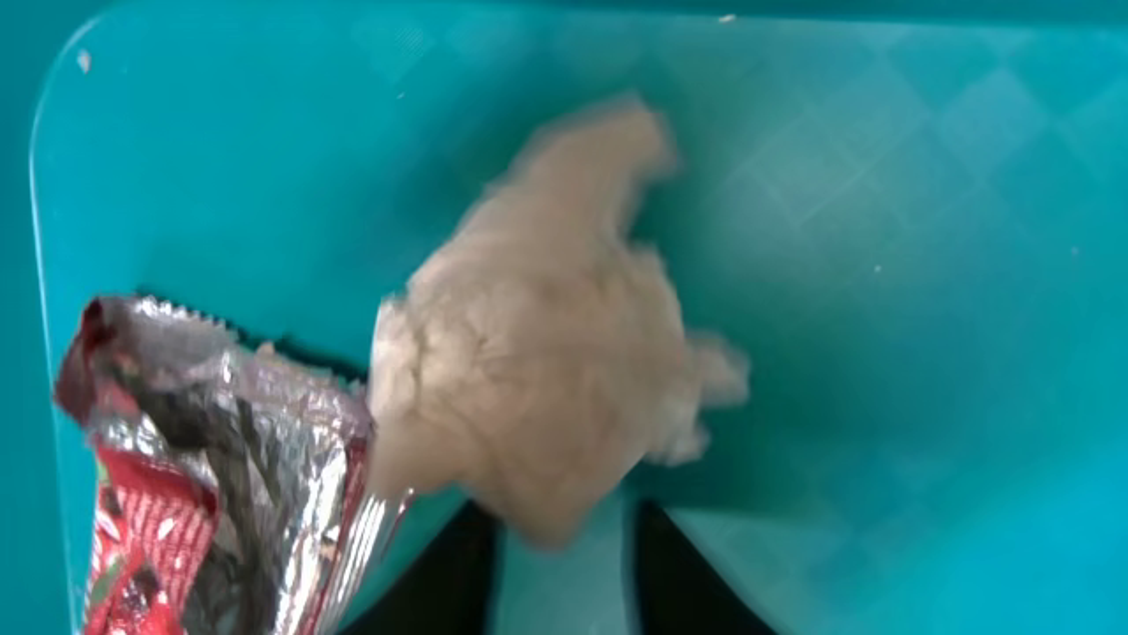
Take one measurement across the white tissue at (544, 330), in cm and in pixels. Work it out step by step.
Physical span ≈ 5.6 cm
Edges: (448, 242), (686, 460)
Span in the image = √((686 - 448)² + (460 - 242)²) = 323 px
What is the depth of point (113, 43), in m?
0.107
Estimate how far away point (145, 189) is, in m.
0.111
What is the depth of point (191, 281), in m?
0.112
